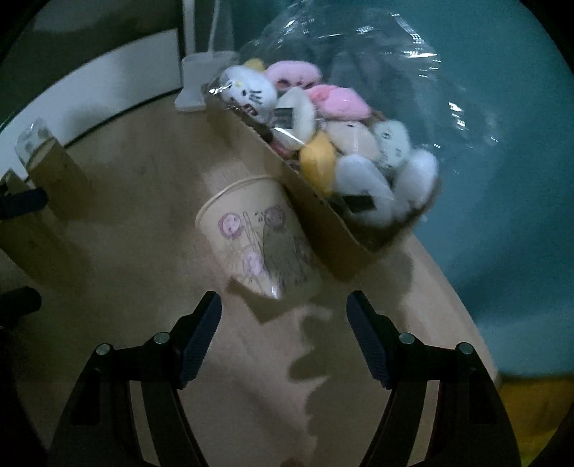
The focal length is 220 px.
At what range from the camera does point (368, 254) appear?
0.432 ft

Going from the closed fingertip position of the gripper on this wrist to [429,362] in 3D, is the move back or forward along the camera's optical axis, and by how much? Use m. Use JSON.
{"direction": "back", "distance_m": 0.070}

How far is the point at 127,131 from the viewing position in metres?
0.251

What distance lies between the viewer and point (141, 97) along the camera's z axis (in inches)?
10.86

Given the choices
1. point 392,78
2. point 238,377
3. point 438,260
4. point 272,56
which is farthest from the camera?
point 438,260

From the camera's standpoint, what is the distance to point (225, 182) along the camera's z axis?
221mm

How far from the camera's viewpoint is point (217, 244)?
139 mm

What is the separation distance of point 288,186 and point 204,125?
18.9cm

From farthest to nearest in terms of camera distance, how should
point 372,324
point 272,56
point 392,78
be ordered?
point 272,56
point 392,78
point 372,324

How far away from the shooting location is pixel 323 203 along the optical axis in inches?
5.50

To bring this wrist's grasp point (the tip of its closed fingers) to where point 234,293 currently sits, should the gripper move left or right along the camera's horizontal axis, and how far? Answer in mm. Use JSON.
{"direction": "left", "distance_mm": 40}

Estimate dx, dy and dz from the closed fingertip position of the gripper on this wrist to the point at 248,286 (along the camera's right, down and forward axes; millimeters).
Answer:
(-22, -6, 0)

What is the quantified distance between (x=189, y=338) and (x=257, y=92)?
6.67 inches

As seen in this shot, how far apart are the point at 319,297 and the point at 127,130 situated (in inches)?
13.89

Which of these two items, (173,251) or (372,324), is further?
(173,251)

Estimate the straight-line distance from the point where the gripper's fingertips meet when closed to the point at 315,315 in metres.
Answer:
0.055

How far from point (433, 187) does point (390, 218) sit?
4.7 cm

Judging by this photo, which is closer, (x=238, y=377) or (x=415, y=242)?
(x=238, y=377)

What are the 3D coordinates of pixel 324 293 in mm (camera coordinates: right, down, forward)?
(35, 48, 179)

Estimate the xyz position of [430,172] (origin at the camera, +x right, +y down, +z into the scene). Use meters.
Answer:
(0.110, -0.047, 0.134)

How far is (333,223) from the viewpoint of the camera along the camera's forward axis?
0.467 feet

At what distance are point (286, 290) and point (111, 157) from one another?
0.956 feet

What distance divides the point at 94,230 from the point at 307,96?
0.244 metres

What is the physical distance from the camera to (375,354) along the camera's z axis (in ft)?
0.237

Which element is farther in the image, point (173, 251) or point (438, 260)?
point (438, 260)

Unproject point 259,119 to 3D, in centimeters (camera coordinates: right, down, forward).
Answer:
(-2.0, -9.7, 16.5)

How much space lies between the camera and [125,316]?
144 mm
